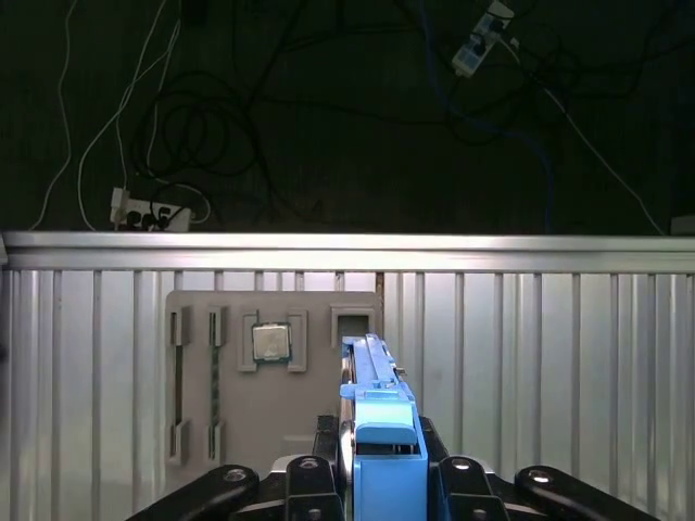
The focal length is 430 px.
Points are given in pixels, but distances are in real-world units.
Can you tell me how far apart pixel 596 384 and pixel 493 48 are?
3.798ft

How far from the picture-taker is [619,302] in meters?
0.434

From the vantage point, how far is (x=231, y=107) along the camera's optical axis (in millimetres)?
1261

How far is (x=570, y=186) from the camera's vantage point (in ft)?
4.239

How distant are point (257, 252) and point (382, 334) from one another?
14.9cm

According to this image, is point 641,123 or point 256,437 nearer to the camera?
point 256,437

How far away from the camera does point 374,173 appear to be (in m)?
1.269

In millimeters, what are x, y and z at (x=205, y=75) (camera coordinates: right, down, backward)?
(-419, -565, -1261)

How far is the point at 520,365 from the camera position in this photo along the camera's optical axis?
1.414ft

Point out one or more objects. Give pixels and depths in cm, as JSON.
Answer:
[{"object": "processor chip", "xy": [272, 344], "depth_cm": 40.4}, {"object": "grey fixture tray", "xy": [272, 381], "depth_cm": 41.5}, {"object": "disk", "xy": [381, 429], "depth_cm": 12.3}]

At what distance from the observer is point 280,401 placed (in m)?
0.415

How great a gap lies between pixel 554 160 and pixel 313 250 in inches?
44.35

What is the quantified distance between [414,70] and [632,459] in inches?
45.14

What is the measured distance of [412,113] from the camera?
50.05 inches

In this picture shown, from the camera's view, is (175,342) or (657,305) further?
(657,305)

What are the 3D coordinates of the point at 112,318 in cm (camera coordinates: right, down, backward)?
(-23.2, 5.2, -42.1)

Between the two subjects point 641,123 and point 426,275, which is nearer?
point 426,275

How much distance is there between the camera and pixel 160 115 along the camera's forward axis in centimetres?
126.0
